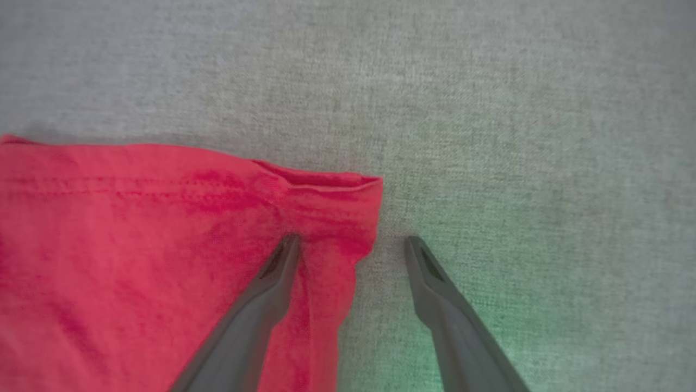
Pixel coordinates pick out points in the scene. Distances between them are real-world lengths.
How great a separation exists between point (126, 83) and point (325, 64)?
0.298 ft

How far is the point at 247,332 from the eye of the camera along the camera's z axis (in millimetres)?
68

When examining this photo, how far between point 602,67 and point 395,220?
0.12 meters

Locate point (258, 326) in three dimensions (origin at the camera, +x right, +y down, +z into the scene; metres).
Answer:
(-0.023, 0.034, 0.071)

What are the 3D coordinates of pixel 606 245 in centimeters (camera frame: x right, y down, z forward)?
(10.8, 2.1, 10.9)

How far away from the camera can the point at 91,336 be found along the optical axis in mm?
104

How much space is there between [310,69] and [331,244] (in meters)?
0.08

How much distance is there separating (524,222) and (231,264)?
121 millimetres

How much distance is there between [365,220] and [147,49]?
0.415 feet

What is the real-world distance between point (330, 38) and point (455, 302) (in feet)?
0.38

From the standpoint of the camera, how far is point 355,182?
4.23 inches

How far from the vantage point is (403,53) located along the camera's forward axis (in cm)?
11.8

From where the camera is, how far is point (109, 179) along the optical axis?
106mm

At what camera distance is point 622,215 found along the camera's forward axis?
0.361 ft

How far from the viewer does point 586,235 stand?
4.32 inches

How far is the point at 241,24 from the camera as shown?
12.1cm

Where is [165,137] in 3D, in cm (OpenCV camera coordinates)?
(-7.9, -2.5, 11.6)

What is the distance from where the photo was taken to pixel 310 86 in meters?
0.12
